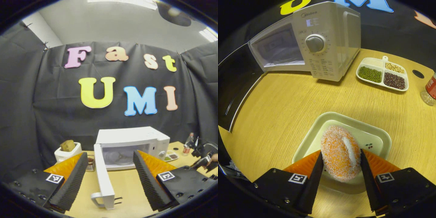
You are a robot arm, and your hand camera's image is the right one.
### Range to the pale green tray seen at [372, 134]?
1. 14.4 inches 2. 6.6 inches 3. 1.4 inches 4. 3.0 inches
2

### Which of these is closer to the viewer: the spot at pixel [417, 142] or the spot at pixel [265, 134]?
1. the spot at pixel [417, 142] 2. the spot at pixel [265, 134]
1

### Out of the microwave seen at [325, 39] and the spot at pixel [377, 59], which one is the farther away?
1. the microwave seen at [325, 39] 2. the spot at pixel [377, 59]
2

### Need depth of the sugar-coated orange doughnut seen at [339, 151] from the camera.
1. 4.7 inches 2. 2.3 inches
1

